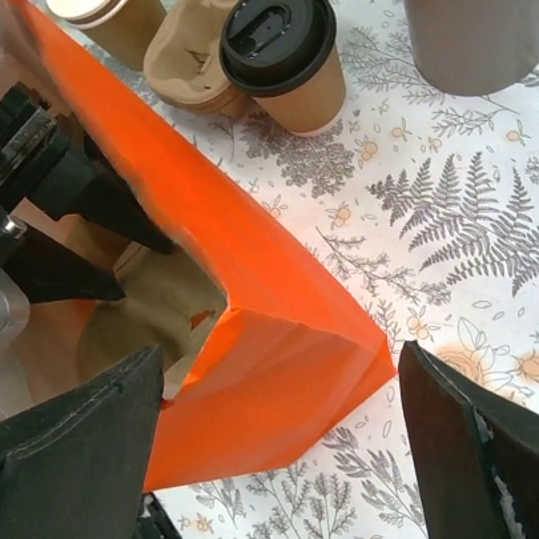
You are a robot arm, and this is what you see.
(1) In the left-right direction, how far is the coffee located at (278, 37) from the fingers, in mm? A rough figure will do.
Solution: left 5
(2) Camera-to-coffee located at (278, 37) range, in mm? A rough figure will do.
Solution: 363
